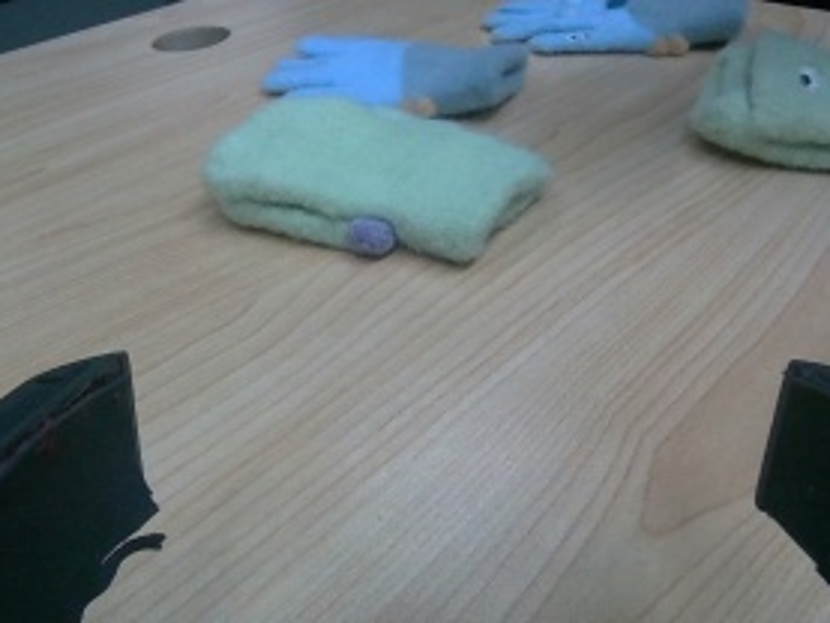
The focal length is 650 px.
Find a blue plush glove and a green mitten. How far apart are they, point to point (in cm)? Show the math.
Blue plush glove: pixel (429, 79), depth ≈ 29.8 cm
Green mitten: pixel (340, 172), depth ≈ 22.1 cm
Offset across the image ≈ 7.4 cm
Depth offset = 29.8 − 22.1 = 7.7 cm
Straight-line distance = √(offset across the image² + depth offset²) = √(7.4² + 7.7²) = 10.7 cm
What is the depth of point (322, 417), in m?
0.167
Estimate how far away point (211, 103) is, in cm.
33.1
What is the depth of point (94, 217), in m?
0.253
